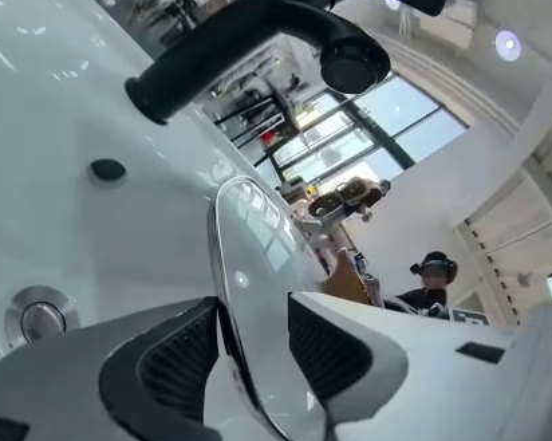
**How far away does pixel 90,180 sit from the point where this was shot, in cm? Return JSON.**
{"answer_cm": 7.8}

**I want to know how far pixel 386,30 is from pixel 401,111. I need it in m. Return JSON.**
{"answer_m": 2.949}

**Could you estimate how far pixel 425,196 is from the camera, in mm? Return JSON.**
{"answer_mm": 3201}

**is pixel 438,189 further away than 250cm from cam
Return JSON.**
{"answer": true}

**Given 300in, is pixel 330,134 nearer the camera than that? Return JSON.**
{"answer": true}

